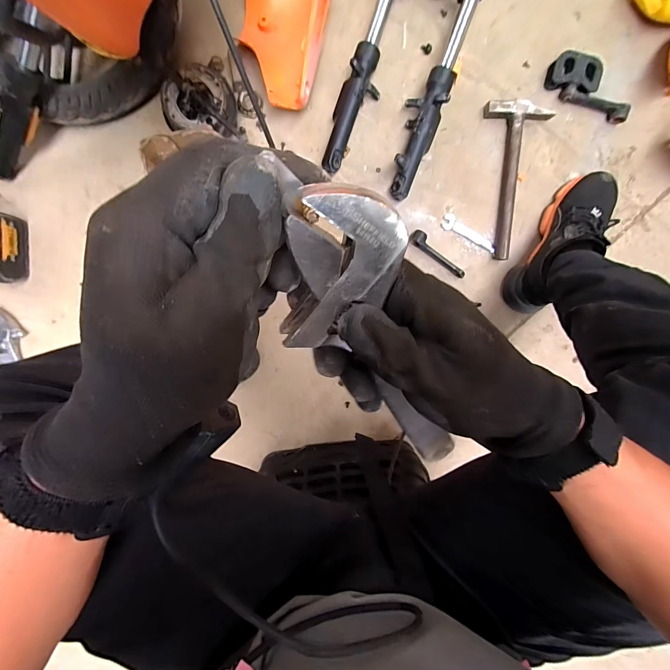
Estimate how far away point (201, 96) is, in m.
0.558
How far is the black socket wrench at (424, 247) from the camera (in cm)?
64.0
